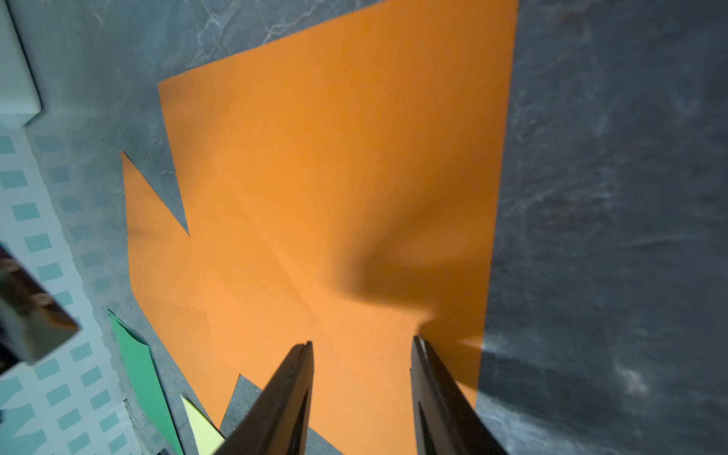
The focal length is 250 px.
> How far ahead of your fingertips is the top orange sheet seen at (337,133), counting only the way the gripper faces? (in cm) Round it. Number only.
4
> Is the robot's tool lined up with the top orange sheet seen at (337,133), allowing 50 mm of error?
No.
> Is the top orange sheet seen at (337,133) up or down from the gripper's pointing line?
up
